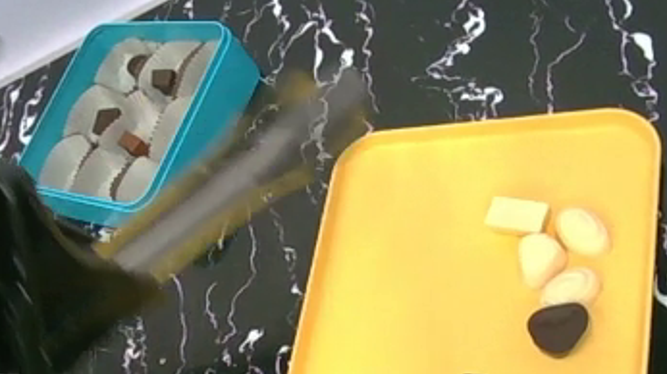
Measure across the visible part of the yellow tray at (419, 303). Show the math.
Actual size ≈ 22.3 cm
Edges: (304, 298), (645, 373)
Apparent size = √((645 − 304)² + (373 − 298)²) = 349 px
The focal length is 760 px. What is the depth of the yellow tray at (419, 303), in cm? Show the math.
Distance from the camera = focal length × actual size ÷ apparent size = 760 × 22.3 ÷ 349 = 48.6 cm
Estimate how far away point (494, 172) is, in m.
0.515
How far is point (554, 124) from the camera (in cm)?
50.2
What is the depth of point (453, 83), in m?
0.567
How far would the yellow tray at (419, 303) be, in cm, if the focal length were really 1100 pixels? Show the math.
Distance from the camera = focal length × actual size ÷ apparent size = 1100 × 22.3 ÷ 349 = 70.3 cm
